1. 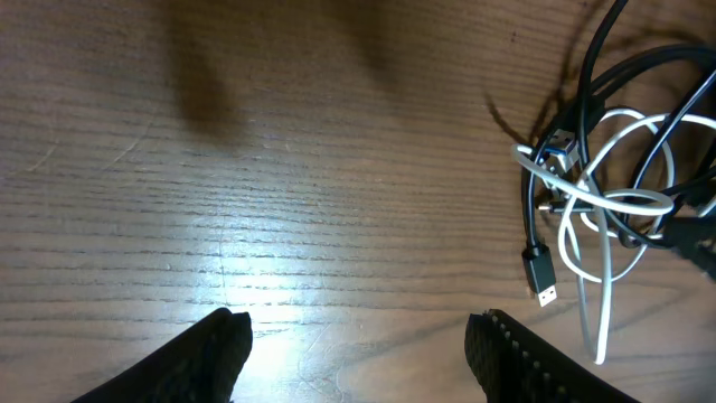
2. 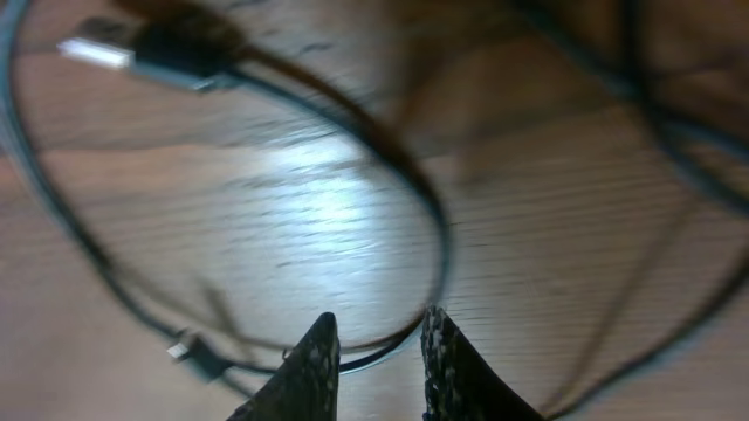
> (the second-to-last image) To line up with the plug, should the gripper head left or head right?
Right.
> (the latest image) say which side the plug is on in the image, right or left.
Left.
